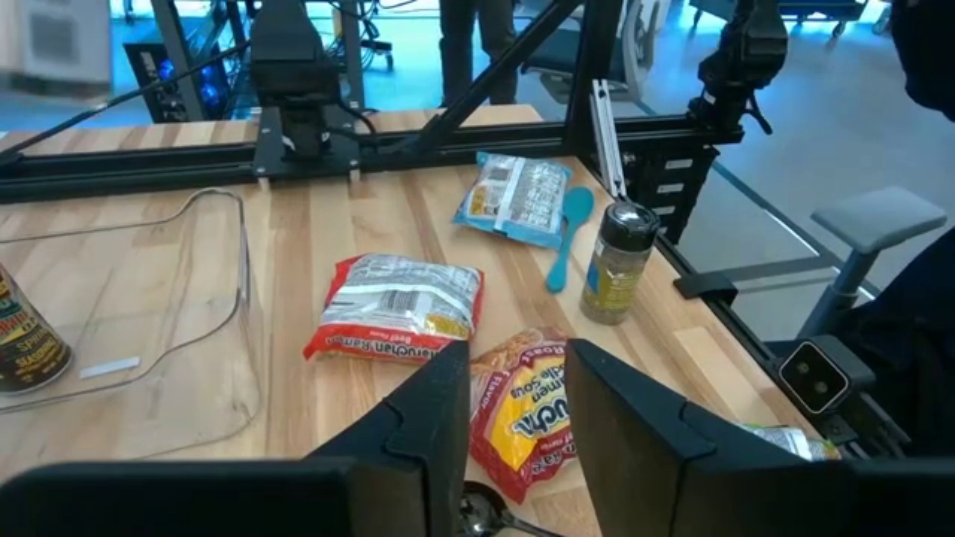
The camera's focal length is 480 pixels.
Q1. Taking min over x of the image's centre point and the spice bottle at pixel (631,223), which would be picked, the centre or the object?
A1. the centre

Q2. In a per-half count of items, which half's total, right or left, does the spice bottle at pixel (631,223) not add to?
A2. left

